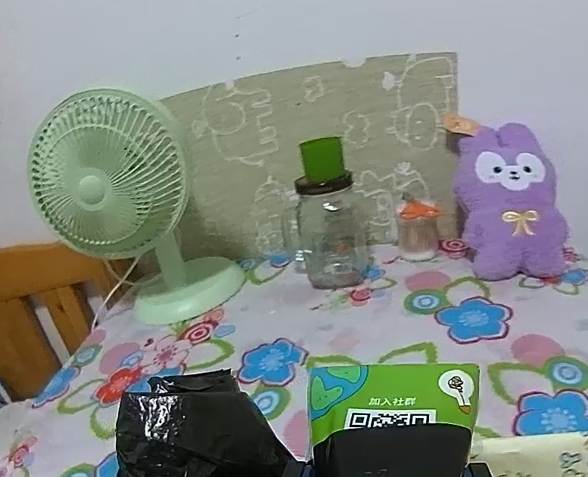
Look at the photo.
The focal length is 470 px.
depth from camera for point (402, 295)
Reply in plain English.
From where the picture was taken, point (402, 295) is about 54.1 cm away.
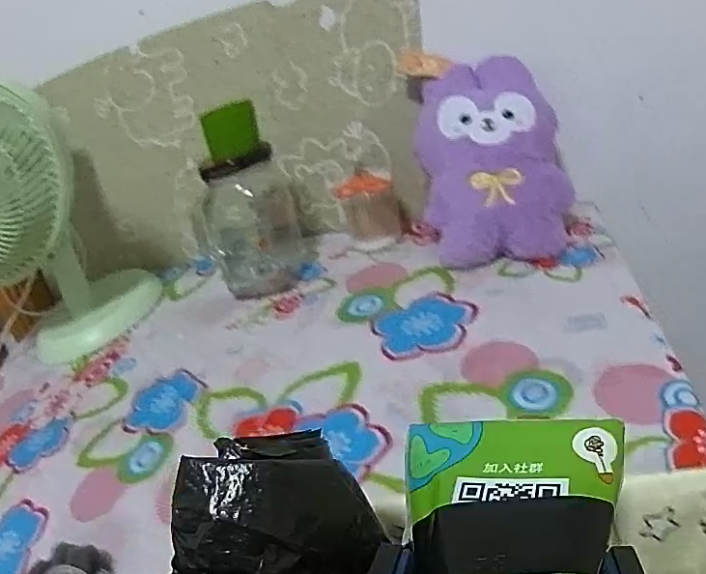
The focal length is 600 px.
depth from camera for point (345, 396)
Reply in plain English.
From where the picture was taken, point (345, 396) is about 40.7 cm away.
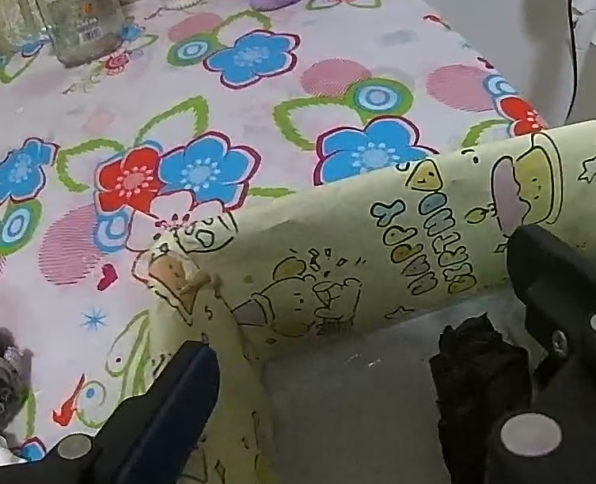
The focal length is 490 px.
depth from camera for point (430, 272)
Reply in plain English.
From where the picture was taken, point (430, 272) is about 18.0 cm away.
